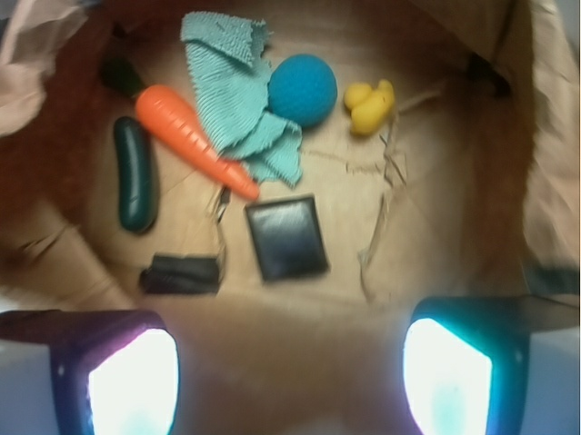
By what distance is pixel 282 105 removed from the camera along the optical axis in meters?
0.172

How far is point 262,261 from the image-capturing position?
0.176m

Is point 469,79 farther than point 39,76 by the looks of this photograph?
Yes

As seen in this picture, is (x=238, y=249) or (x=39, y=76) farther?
(x=238, y=249)

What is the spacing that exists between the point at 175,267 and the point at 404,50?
0.682 feet

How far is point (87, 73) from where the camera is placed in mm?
183

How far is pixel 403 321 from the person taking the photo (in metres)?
0.194

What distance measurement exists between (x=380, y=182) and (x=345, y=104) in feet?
0.184

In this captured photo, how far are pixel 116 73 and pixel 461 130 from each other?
0.749 ft

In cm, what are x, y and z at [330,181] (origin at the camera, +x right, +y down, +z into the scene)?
(2.6, -2.4, 19.9)

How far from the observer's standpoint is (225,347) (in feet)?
0.635

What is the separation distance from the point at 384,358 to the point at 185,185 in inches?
6.82

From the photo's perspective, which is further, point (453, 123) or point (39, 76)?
point (453, 123)

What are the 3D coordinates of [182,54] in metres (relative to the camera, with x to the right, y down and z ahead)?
(-0.073, -0.111, 0.197)

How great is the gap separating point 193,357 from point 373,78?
0.220 metres

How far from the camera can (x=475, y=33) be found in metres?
0.151

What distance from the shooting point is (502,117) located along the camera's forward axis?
0.172 meters

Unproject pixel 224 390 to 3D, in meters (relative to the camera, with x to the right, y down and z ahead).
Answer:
(-0.044, 0.115, 0.192)

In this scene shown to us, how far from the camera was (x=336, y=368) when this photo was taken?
19.3 centimetres

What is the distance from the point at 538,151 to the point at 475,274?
0.107m

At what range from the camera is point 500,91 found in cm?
17.0
